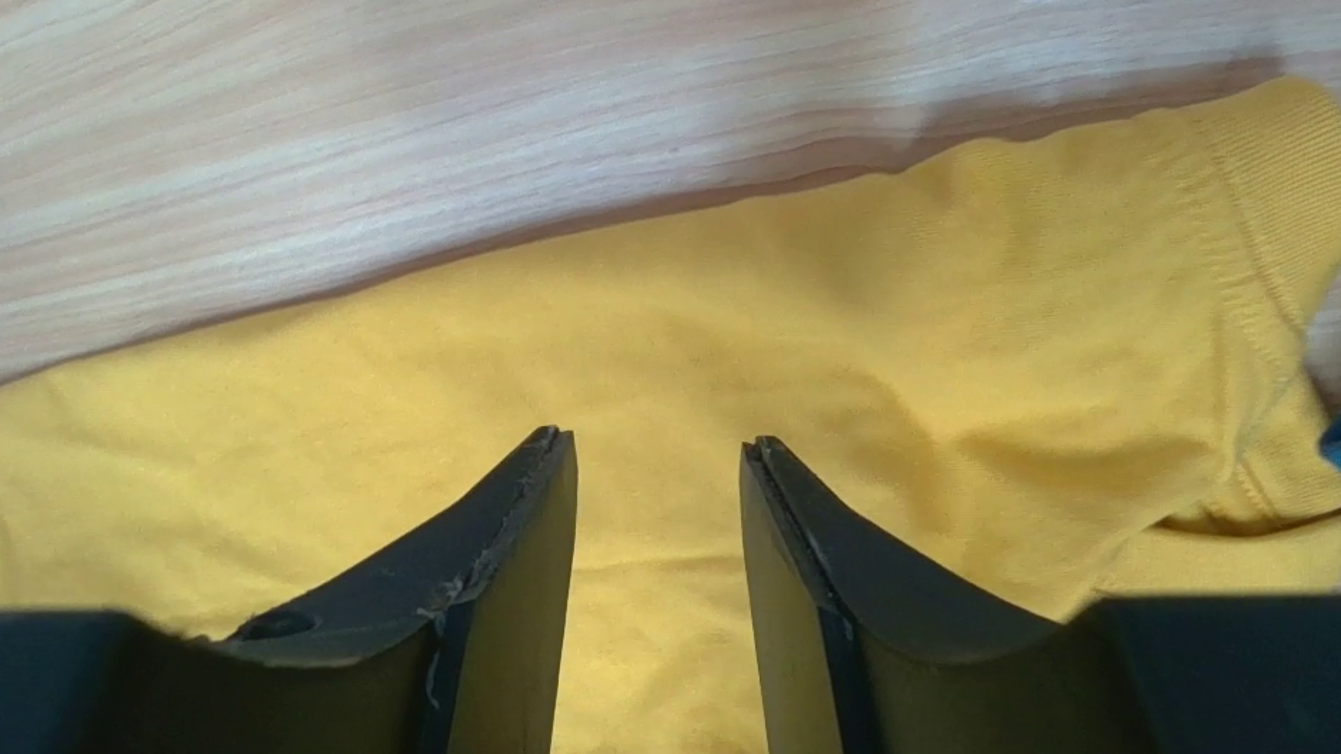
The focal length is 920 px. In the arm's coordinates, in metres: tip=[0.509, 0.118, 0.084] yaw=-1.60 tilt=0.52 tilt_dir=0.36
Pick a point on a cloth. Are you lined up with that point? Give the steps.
Cloth: pixel (1001, 322)
Where the gripper would land: (712, 317)
Error right in the picture ≈ 0.060 m
Error up in the picture ≈ 0.006 m
Picture right, in the arm's axes = (cos(yaw), sin(yaw)) = (cos(-1.60), sin(-1.60)) = (-0.029, -1.000)
Picture up, in the arm's axes = (-sin(yaw), cos(yaw)) = (1.000, -0.029)
Move = error right × picture right + error up × picture up = 0.060 × (-0.029, -1.000) + 0.006 × (1.000, -0.029) = (0.004, -0.060) m
Goal = tip + move = (0.509, 0.118) + (0.004, -0.060) = (0.513, 0.058) m
Length of the move = √(0.004² + (-0.060)²) = 0.060 m
Lined up (within 0.02 m)? 0.060 ≥ 0.02, so no
